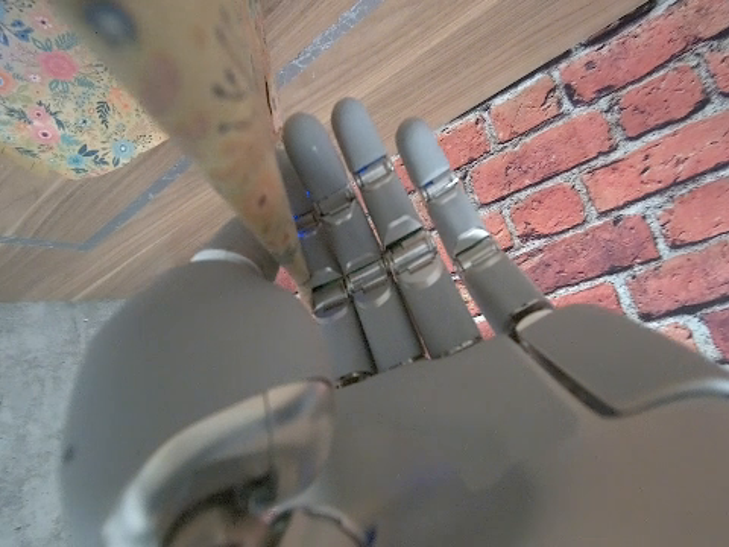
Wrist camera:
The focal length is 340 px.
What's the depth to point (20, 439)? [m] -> The camera's distance to point (20, 439) comes out to 0.523 metres.
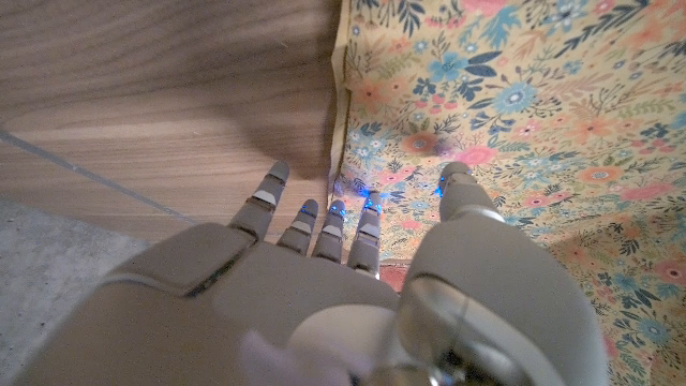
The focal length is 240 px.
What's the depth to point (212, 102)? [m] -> The camera's distance to point (212, 102) comes out to 0.145 metres.
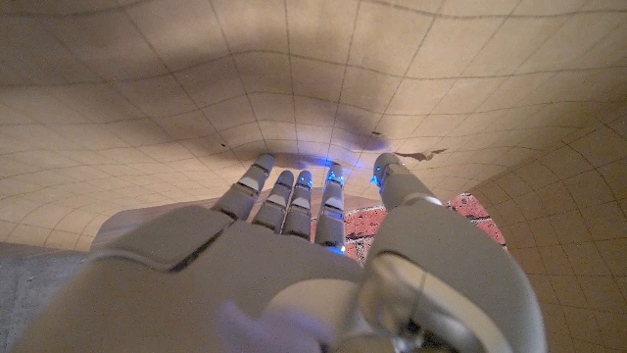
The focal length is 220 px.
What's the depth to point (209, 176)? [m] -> The camera's distance to point (209, 176) comes out to 0.165 metres.
